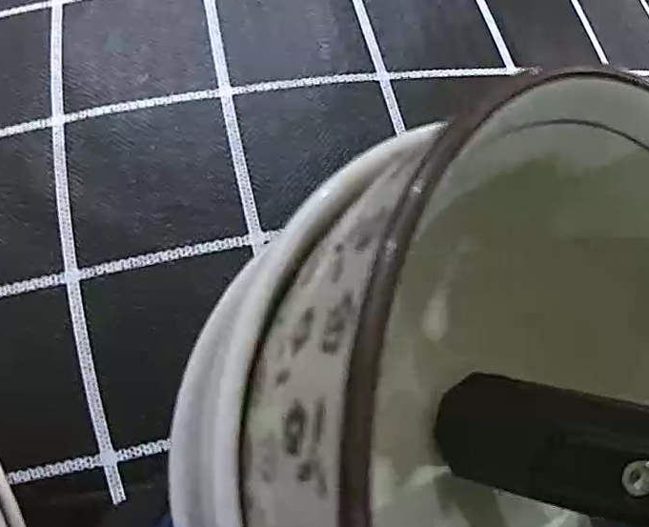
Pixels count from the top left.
Along the camera's viewing axis, how much farther is point (x=483, y=32) than point (x=55, y=111)? I need it in centimeters. Answer in a sentence.
Relative to point (x=55, y=111), point (x=483, y=32) is further back by 4.3 cm.
Along the camera's viewing axis, how much farther is point (x=600, y=35) than the stacked bowls at pixel (x=551, y=277)? I need it in centimeters. Answer in a sentence.
Relative to the stacked bowls at pixel (x=551, y=277), point (x=600, y=35) is further back by 10.2 cm.
Along the camera's viewing axis, how much farther is point (x=344, y=112) than point (x=51, y=297)? I need it in centimeters. Answer in a sentence.
Relative to point (x=51, y=297), point (x=344, y=112) is further back by 3.4 cm.
At what distance from the camera does point (x=478, y=6) appear? I need it in centimeters. Answer in a sentence.
Point (x=478, y=6) sits 19.6 cm from the camera.
How far off is point (x=55, y=205) from whoever took this picture? I need it in centimeters. Answer in a sentence.
In this image, the depth of point (x=55, y=205) is roughly 14.1 cm.
Estimate how far point (x=55, y=111) lies from the stacked bowls at pixel (x=551, y=277) in the physical scene. I need it in centimeters. Answer in a sentence.
Measured in 3D, the distance from the stacked bowls at pixel (x=551, y=277) to point (x=55, y=111) is 13.5 cm.
Point (x=51, y=297) and point (x=600, y=35): distance? I need it in centimeters. Answer in a sentence.
distance from point (x=51, y=297) to point (x=600, y=35) is roughly 22.0 cm
Can you measure point (x=344, y=112) to point (x=478, y=6)? I need it in centimeters. Answer in a sentence.
The vector from point (x=344, y=112) to point (x=478, y=6) has a length of 7.6 cm.
